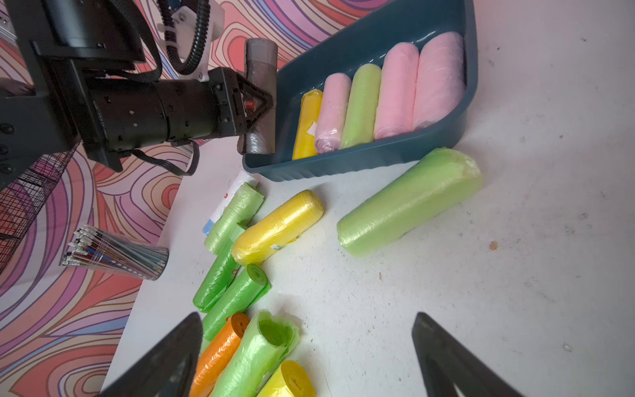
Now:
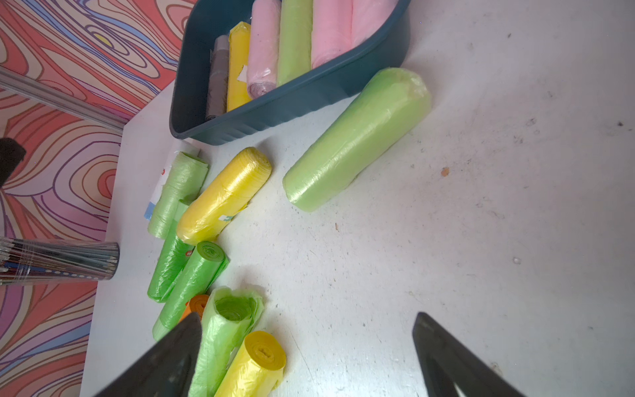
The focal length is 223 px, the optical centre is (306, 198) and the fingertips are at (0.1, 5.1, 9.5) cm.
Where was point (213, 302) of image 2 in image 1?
[257, 322]
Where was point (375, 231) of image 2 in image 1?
[419, 288]
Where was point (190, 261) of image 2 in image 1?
[237, 279]
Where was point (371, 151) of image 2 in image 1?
[422, 214]
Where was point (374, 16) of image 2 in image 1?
[436, 106]
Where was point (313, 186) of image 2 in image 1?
[365, 235]
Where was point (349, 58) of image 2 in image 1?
[412, 137]
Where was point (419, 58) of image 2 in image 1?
[473, 141]
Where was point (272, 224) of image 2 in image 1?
[316, 261]
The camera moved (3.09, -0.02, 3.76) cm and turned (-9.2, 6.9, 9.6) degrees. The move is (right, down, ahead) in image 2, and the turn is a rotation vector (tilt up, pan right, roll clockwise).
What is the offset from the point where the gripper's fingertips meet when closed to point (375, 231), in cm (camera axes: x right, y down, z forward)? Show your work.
Same point in image 1: (419, 288)
Lens distortion: small
Without the rotation = (419, 288) rotated by (9.2, -6.9, -9.6) degrees = (392, 229)
Shift in x = 392 − 375 = 17 px
Pixels from centre = 392 − 306 = 86 px
Depth = (focal length × move right − pixels from centre × move ahead) / shift = (223 × 3.09 − 86 × 3.76) / 17 = (689.07 − 323.36) / 17 = 365.71 / 17 = 21.5 cm
Right of the camera ≈ 6.7 cm
Down from the camera ≈ 3.0 cm
Offset = (right, down, depth) − fingertips = (6.7, 3.0, 21.5) − (0.1, 5.1, 9.5) = (6.6, -2.1, 12.0) cm
Is that point where the fingertips would close? no
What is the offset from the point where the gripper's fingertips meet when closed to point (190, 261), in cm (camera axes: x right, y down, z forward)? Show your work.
Same point in image 1: (237, 279)
Lens distortion: small
Without the rotation = (237, 279) rotated by (9.2, -6.9, -9.6) degrees = (222, 255)
Shift in x = 222 − 190 = 32 px
Pixels from centre = 222 − 306 = -84 px
Depth = (focal length × move right − pixels from centre × move ahead) / shift = (223 × 3.09 − (-84) × 3.76) / 32 = (689.07 − (-315.84)) / 32 = 1004.91 / 32 = 31.4 cm
Right of the camera ≈ -16.4 cm
Down from the camera ≈ 8.3 cm
Offset = (right, down, depth) − fingertips = (-16.4, 8.3, 31.4) − (0.1, 5.1, 9.5) = (-16.5, 3.2, 21.9) cm
Is that point where the fingertips would close? no
